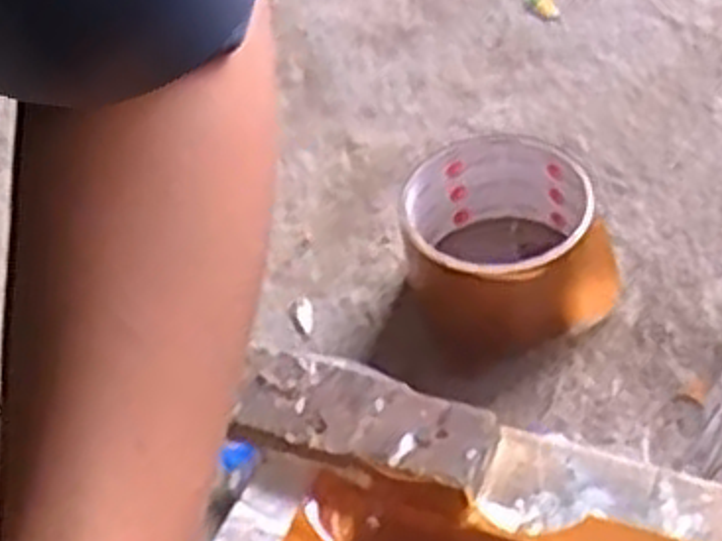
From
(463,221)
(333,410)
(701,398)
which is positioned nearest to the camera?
(333,410)

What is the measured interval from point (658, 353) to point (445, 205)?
0.384 ft

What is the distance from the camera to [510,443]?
0.360m

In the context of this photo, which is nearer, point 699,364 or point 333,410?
point 333,410

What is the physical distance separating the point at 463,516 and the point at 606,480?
41mm

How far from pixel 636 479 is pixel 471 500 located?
0.047 metres

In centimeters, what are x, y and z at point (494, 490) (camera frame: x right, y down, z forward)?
(3.7, 6.1, 35.1)

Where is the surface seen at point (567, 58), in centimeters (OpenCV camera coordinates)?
(10.8, -11.1, 65.3)

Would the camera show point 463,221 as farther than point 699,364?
Yes

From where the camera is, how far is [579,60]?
649 mm

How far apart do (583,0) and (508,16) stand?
4.2 cm

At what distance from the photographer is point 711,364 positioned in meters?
0.505

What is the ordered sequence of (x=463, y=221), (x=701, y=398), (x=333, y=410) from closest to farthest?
(x=333, y=410), (x=701, y=398), (x=463, y=221)

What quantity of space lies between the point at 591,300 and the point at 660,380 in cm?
4.5

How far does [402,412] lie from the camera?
1.185 ft

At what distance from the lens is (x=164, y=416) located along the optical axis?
27.0 cm

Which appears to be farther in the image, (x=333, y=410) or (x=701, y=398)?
(x=701, y=398)

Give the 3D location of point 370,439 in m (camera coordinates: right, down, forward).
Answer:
(0.003, 0.047, 0.359)

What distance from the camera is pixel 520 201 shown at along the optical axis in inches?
22.37

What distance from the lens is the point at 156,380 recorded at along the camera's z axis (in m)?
0.268

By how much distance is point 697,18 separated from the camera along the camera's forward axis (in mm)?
662

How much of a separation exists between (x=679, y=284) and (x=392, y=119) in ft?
0.610

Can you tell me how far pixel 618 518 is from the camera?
34.1cm
